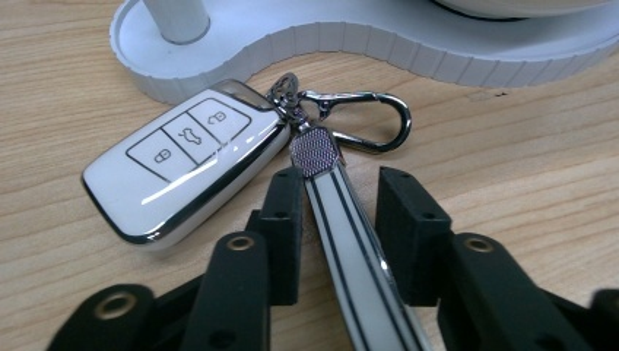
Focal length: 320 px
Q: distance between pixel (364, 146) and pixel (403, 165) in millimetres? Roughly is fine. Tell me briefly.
Roughly 22 mm in a straight line.

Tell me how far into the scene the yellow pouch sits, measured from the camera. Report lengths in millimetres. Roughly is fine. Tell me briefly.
This image doesn't seem to have a yellow pouch in it.

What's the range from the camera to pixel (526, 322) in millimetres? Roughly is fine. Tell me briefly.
50 mm from the camera.

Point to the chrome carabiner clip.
(365, 122)

